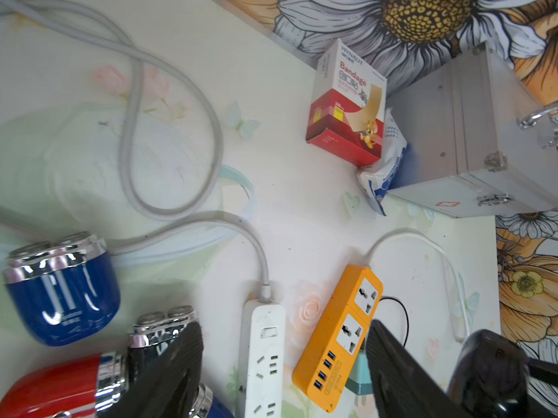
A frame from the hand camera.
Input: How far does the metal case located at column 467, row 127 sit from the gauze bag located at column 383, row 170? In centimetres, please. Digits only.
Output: 10.8
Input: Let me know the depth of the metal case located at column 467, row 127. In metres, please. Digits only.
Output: 0.293
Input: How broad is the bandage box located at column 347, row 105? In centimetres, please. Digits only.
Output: 11.4
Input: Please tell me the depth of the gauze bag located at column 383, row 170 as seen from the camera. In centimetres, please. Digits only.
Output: 33.3
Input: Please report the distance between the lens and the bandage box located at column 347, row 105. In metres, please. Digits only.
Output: 0.319
